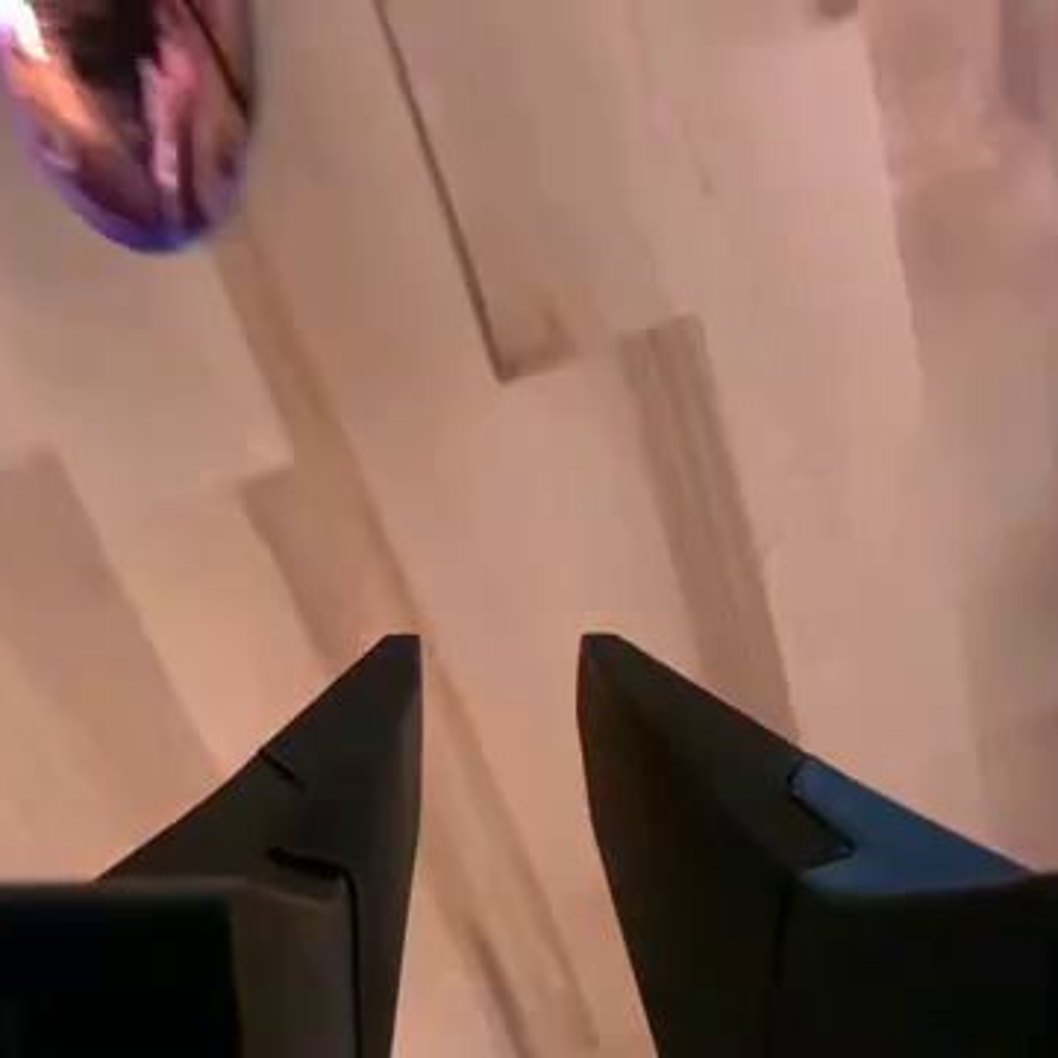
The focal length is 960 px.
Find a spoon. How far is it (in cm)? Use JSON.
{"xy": [124, 69], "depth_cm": 14.6}
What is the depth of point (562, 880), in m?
0.24
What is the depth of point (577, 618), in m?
0.21
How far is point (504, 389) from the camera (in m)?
0.20
